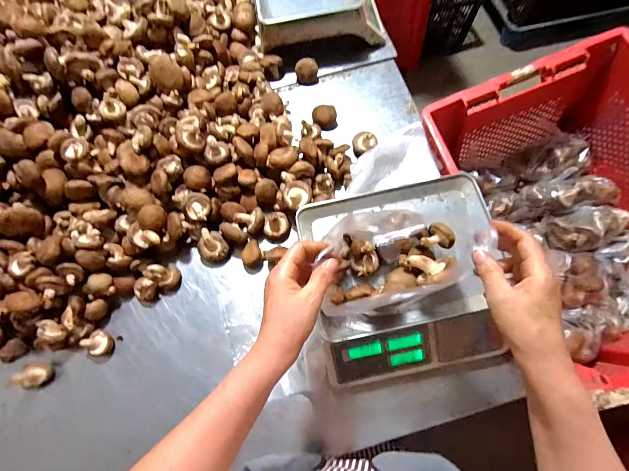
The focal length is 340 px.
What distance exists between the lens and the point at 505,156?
855 millimetres

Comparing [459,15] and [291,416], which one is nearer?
[291,416]

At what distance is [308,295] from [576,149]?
78.8cm

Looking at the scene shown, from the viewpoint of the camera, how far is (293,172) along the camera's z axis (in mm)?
680

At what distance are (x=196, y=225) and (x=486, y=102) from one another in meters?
0.635

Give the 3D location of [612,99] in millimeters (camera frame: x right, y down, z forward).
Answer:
(623, -285, 707)

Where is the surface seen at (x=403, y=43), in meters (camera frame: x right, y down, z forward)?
(0.363, -0.787, 1.387)

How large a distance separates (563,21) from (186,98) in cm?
180.8

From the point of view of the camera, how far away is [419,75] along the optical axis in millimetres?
1802

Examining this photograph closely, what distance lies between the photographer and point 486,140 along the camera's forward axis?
80.4 cm

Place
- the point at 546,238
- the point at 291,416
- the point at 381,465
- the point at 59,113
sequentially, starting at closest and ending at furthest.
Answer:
1. the point at 381,465
2. the point at 291,416
3. the point at 59,113
4. the point at 546,238

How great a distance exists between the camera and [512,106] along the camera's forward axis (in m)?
0.721

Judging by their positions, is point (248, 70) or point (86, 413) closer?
point (86, 413)

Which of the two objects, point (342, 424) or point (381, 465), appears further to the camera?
point (342, 424)

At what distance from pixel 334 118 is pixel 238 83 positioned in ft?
0.813

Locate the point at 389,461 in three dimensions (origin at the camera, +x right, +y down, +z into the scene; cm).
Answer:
(10.1, 30.7, 45.9)

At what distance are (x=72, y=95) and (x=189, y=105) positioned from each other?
217mm

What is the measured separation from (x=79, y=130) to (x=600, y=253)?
112.4 centimetres

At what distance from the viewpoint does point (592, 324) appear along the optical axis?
646mm

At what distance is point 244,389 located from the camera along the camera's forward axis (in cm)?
32.8

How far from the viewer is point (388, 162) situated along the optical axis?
712mm

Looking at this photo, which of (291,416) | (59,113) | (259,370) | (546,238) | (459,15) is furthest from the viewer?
(459,15)

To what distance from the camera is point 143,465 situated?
0.307 meters
